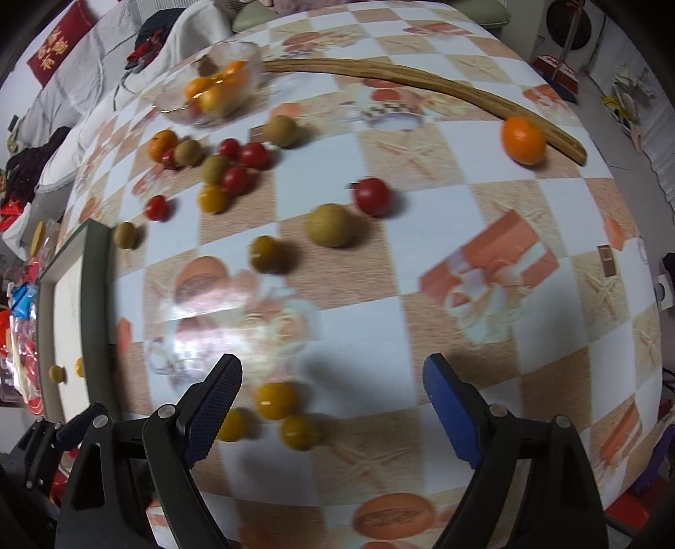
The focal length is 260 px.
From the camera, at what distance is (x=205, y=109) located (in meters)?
0.176

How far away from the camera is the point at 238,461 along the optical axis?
0.137m

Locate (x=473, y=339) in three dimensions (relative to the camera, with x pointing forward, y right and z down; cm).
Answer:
(12.9, 8.0, 2.9)

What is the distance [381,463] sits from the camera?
4.86 inches

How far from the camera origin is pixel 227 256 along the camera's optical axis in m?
0.168

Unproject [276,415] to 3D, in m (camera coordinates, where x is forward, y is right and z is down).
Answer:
(0.125, -0.029, 0.068)

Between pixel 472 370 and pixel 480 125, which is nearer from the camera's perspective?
pixel 472 370

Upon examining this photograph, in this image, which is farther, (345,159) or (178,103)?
(178,103)

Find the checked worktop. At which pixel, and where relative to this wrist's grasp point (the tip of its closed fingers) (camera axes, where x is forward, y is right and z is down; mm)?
[442, 202], offset (19, 70, -91)

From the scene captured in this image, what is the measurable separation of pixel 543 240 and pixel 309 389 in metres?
0.181

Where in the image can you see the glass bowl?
(220,84)

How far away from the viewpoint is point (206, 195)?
0.536 ft

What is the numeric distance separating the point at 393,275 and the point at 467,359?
0.065 metres

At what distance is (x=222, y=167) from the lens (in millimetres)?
165

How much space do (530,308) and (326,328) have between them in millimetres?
127

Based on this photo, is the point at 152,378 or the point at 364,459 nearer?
the point at 364,459

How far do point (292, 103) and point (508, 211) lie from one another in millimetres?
200

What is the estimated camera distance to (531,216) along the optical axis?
5.30 inches

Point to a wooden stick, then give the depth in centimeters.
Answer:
(422, 80), 16.3 centimeters

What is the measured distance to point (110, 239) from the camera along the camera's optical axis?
20.7cm
